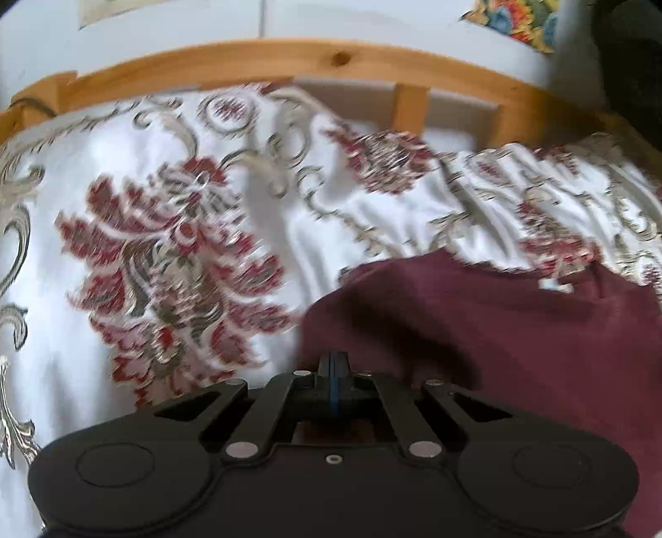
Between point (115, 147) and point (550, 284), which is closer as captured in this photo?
point (115, 147)

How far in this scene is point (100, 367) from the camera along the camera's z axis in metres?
0.121

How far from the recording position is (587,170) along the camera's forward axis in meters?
0.348

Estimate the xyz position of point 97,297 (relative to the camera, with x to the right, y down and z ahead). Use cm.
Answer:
(-12.6, 1.4, 13.5)

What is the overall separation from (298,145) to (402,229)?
0.470 ft

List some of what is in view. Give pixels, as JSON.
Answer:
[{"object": "shirt", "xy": [477, 323]}]

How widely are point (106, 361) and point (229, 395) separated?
9.4 cm

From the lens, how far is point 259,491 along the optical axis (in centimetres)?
4.6

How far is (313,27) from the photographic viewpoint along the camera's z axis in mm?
352

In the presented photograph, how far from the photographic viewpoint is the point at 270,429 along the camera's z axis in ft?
0.217

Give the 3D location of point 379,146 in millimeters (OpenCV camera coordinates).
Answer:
(61, -156, 374)

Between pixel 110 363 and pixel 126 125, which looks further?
pixel 126 125

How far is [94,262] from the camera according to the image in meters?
0.141

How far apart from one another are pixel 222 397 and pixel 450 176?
0.352 m

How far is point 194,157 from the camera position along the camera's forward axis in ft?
0.767

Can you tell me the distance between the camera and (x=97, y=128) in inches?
7.52

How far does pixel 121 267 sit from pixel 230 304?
76 mm

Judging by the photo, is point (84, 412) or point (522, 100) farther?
point (522, 100)
